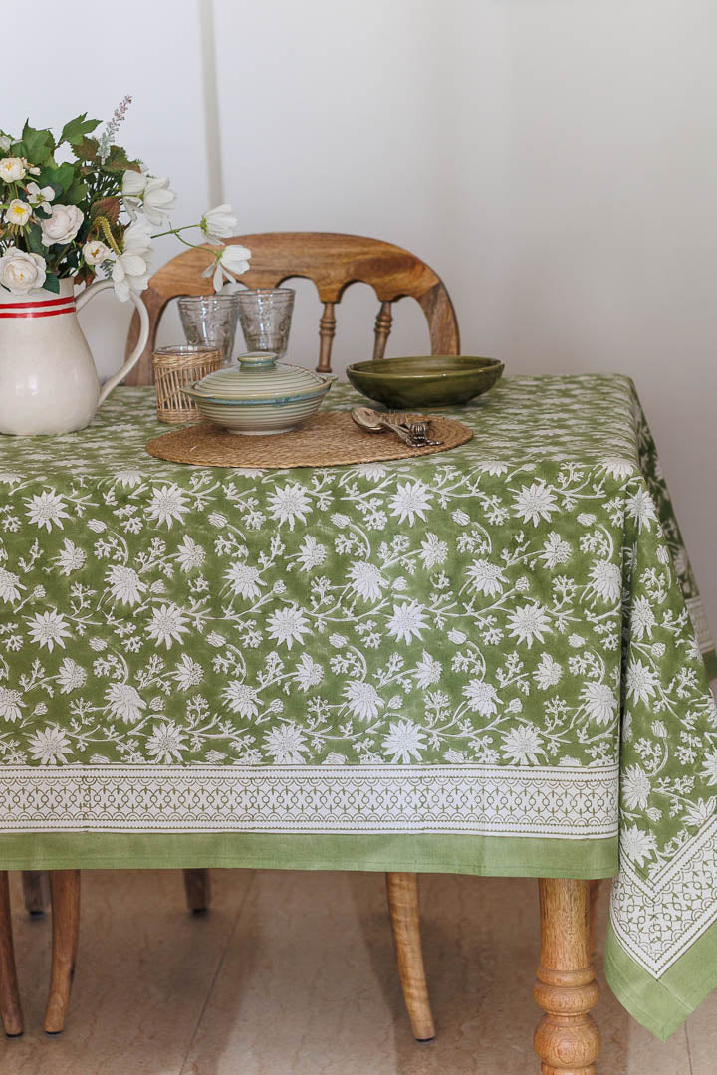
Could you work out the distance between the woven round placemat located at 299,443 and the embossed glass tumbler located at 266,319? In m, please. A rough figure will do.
0.3

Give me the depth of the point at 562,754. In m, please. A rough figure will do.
1.8

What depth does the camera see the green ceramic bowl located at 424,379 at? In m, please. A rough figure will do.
2.1

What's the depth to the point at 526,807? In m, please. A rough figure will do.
1.9

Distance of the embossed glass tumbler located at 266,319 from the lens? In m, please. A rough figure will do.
2.3

